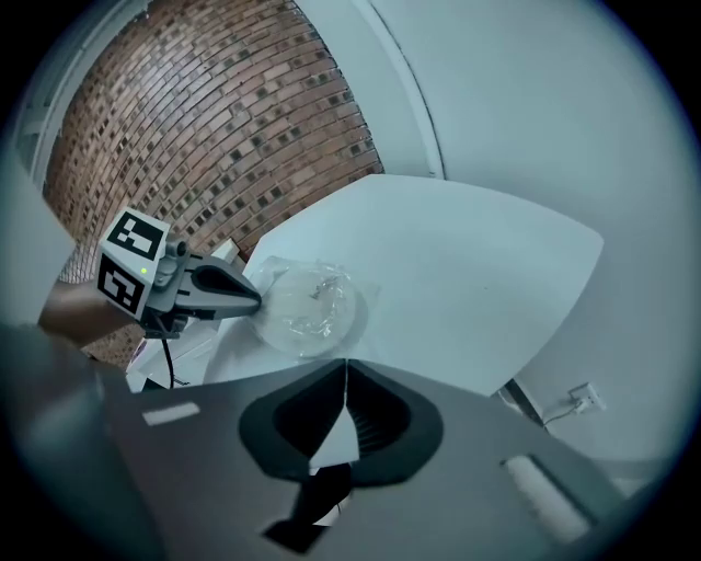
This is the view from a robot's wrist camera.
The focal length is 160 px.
pixel (395, 187) z distance from camera: 16.5 inches
pixel (328, 204) compared to pixel (380, 168), nearer: Pixel (328, 204)
lens-to-pixel (335, 318) distance: 7.2 inches
pixel (205, 265) camera distance: 6.8 inches
pixel (369, 148) or pixel (233, 319) farther away: Pixel (369, 148)
Euclidean distance pixel (335, 318) to pixel (328, 204): 20.8 inches
